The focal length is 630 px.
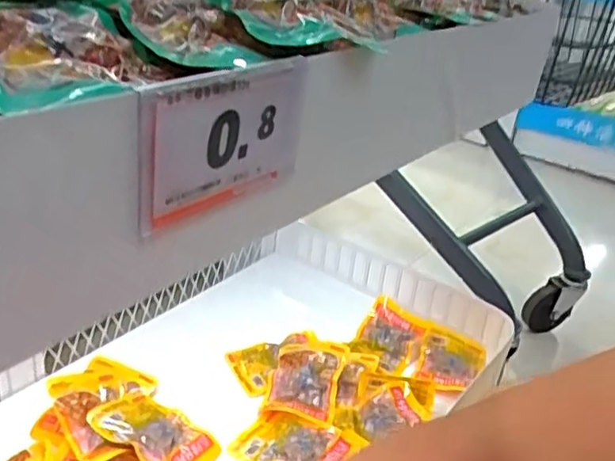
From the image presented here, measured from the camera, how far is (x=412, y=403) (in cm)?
68.1

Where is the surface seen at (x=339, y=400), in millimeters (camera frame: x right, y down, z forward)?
(36, 189, 706)

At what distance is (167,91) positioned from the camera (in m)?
0.24

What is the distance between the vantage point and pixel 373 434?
25.31 inches

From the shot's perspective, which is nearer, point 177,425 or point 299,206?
point 299,206

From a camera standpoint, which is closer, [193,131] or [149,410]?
[193,131]

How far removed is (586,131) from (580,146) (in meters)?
0.11

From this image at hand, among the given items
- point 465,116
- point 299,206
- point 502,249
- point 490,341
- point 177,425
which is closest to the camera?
point 299,206

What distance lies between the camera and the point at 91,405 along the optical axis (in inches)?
25.21

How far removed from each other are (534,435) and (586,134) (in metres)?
1.42

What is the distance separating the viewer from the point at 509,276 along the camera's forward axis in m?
1.26

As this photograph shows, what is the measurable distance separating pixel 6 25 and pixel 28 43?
0.01m

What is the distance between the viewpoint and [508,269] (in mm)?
1252

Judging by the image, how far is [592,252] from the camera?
1709mm

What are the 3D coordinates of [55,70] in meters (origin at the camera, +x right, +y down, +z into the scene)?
(-0.097, -0.062, 0.245)

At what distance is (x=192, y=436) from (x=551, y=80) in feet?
1.74

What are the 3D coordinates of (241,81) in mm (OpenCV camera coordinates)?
(-28, -63, 269)

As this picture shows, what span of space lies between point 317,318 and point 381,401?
0.836 ft

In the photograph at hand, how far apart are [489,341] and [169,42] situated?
64.2 centimetres

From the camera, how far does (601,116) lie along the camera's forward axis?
1479 mm

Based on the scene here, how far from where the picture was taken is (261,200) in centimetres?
31.6

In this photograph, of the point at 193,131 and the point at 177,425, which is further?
the point at 177,425

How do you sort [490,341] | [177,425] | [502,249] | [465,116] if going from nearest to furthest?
[177,425] → [465,116] → [490,341] → [502,249]
